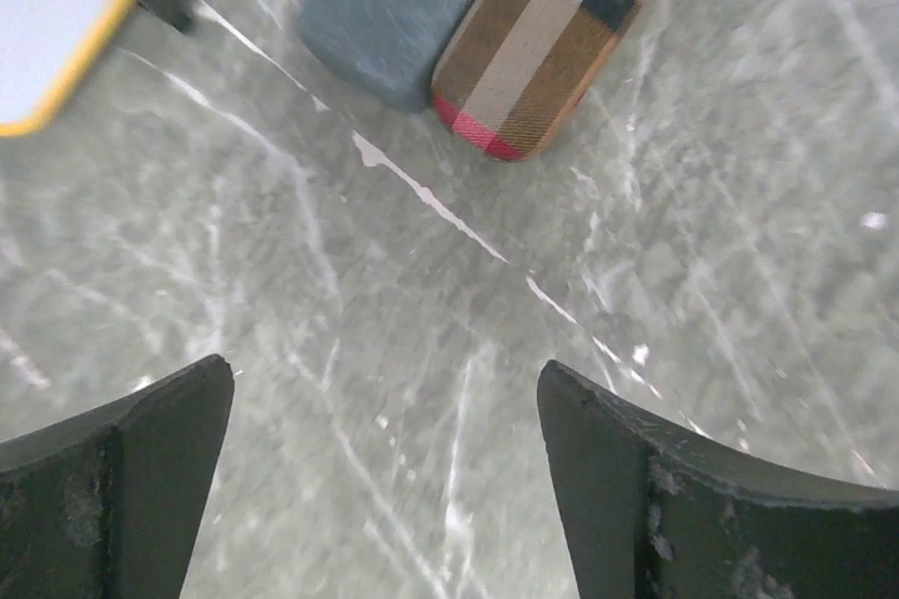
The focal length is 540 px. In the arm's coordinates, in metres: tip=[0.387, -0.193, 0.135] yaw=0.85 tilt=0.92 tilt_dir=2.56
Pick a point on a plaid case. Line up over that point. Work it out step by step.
Plaid case: pixel (528, 49)
Going straight down, the gripper lands at: (434, 344)
Offset right in the image ≈ 0.043 m
Offset up in the image ≈ 0.125 m
Image right, in the arm's axes = (cos(yaw), sin(yaw)) = (cos(0.85), sin(0.85)) = (0.660, 0.751)
Image up, in the arm's axes = (-sin(yaw), cos(yaw)) = (-0.751, 0.660)
Move = offset right × image right + offset up × image up = 0.043 × (0.660, 0.751) + 0.125 × (-0.751, 0.660) = (-0.065, 0.115) m
Goal = tip + move = (0.387, -0.193) + (-0.065, 0.115) = (0.322, -0.078) m
Length of the move = √((-0.065)² + 0.115²) = 0.132 m
Already lined up (within 0.02 m)? 0.132 ≥ 0.02, so no
